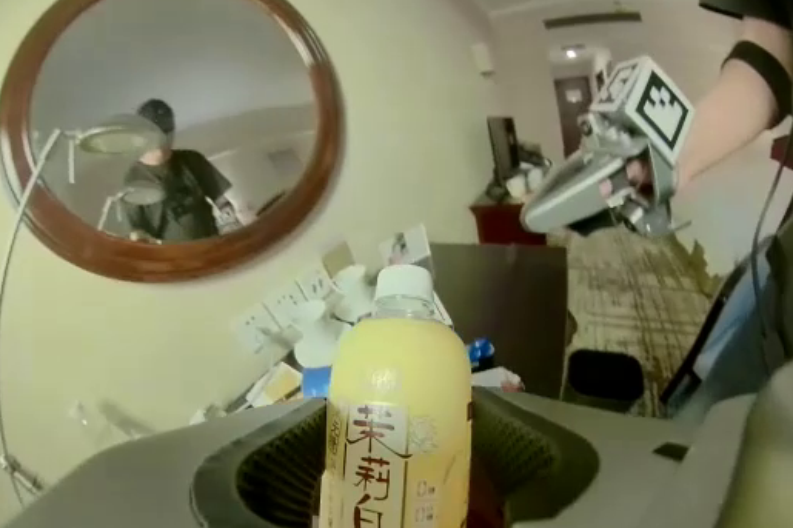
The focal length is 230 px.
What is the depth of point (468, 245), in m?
0.772
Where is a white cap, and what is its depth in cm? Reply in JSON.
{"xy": [404, 284], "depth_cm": 11.8}
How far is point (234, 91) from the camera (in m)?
0.371
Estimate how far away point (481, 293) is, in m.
0.540
